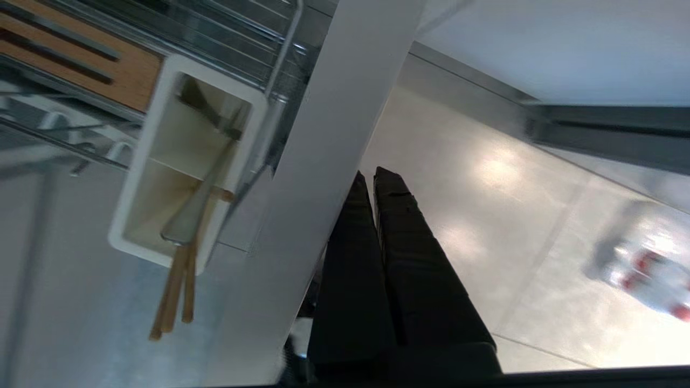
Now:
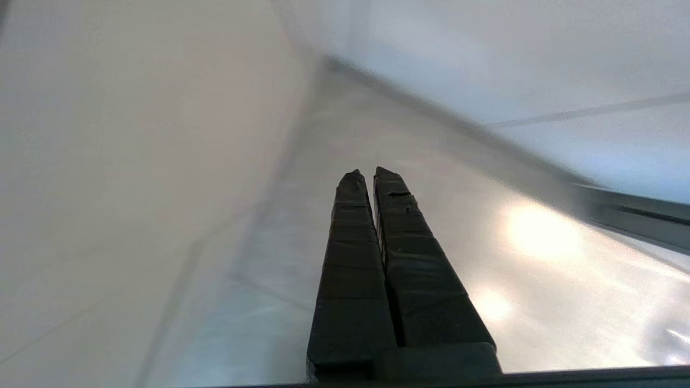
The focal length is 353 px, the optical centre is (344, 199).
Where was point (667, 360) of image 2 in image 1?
[612, 277]
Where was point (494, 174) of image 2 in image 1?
[437, 97]
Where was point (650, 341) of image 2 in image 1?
[596, 259]
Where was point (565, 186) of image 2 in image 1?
[513, 106]
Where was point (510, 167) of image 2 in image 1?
[453, 89]
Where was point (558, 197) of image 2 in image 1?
[506, 119]
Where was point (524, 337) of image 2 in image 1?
[476, 265]
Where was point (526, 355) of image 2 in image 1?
[479, 283]
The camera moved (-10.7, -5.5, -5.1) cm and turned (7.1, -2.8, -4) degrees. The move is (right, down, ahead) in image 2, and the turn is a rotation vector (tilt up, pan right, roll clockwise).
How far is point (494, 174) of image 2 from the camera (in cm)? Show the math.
Match in image 1: (437, 97)
Lens distortion: small
Corrected for the turn = (437, 97) rotated by (-7.1, 2.8, 4) degrees = (458, 149)
Parallax in x = 458 − 494 = -36 px
Pixels from centre = 458 − 344 = 114 px
Depth = (focal length × move right − pixels from centre × move ahead) ÷ parallax = (353 × (-10.7) − 114 × (-5.1)) ÷ (-36) = (-3777.1 − (-581.4)) ÷ (-36) = -3195.7 ÷ (-36) = 88.8 cm
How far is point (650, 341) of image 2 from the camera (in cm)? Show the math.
Match in image 1: (596, 259)
Lens distortion: small
Corrected for the turn = (596, 259) rotated by (-7.1, 2.8, 4) degrees = (625, 328)
Parallax in x = 625 − 650 = -25 px
Pixels from centre = 625 − 344 = 281 px
Depth = (focal length × move right − pixels from centre × move ahead) ÷ parallax = (353 × (-10.7) − 281 × (-5.1)) ÷ (-25) = (-3777.1 − (-1433.1)) ÷ (-25) = -2344 ÷ (-25) = 93.8 cm
